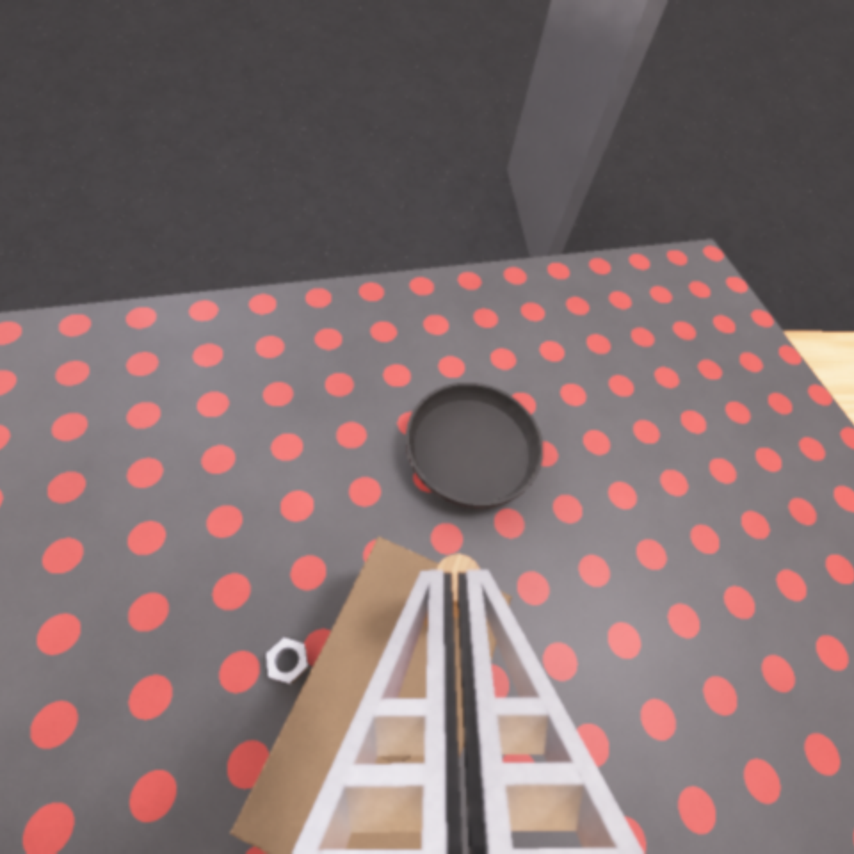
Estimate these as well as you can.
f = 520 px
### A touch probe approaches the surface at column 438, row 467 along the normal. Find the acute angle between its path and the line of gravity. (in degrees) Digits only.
0

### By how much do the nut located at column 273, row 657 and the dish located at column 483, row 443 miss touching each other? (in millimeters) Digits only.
76

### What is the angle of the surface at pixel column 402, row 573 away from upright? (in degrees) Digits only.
90

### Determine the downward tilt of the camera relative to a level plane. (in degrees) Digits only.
59

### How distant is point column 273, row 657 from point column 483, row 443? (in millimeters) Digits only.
123

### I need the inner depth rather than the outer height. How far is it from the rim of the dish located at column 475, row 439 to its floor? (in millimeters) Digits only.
9

